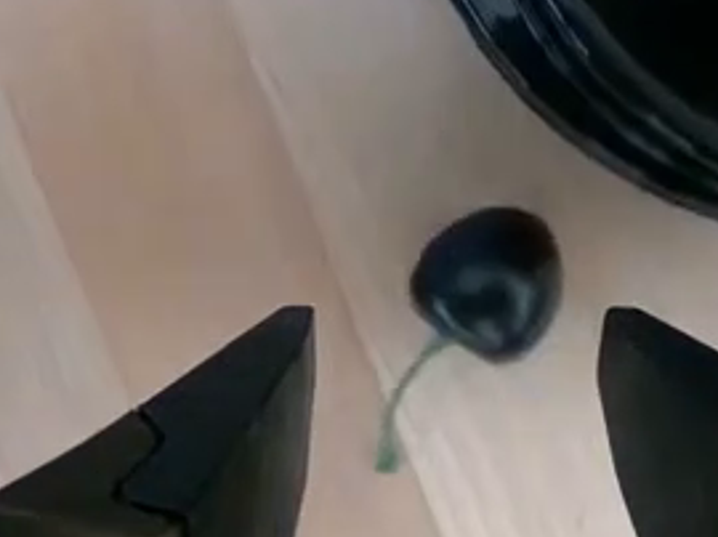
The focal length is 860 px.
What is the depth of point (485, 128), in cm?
15.4
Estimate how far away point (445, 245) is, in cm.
15.0
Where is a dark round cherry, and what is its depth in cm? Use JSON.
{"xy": [487, 275], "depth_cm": 14.6}
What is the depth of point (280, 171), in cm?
15.9
